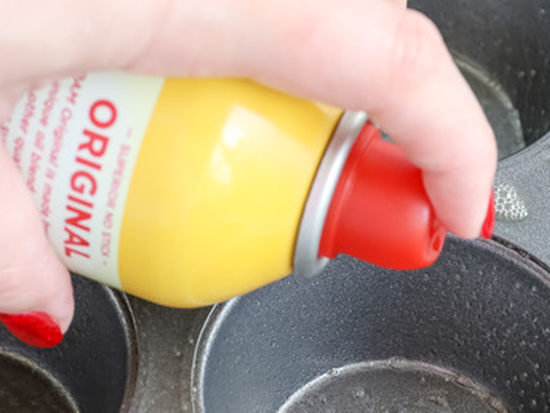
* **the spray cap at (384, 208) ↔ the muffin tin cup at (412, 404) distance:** 7.9 cm
